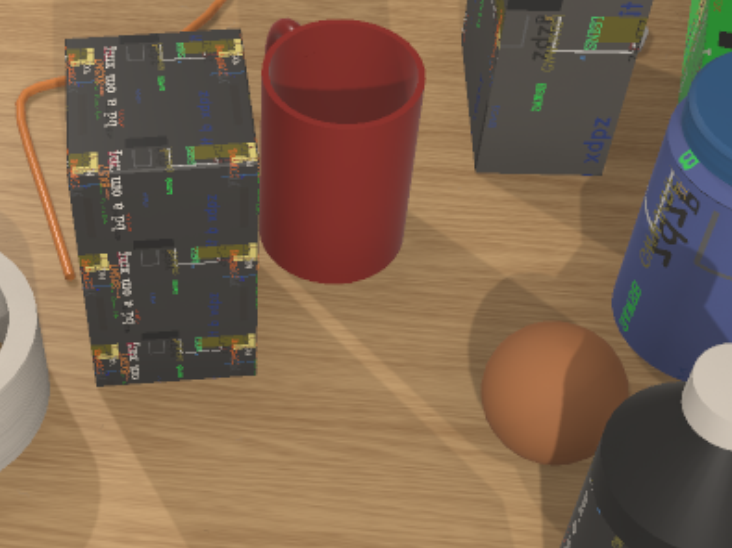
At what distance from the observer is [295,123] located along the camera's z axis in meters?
0.547

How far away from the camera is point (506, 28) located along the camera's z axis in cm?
59.7

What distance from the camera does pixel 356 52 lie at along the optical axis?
594mm

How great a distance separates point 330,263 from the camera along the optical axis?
604 mm

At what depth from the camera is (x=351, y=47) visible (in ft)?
1.944

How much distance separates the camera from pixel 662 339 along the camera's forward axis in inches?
22.71

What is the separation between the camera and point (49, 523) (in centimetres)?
52.7

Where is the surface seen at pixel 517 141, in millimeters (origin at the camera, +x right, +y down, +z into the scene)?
(70, -62, 649)

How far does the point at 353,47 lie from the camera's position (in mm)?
592

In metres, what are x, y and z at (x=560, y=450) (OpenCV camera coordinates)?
(0.073, 0.067, 0.531)

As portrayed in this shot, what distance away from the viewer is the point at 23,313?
532mm

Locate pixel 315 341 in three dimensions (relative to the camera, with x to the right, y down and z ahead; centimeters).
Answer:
(-2.2, 2.9, 59.4)

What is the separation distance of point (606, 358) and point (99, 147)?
208 millimetres
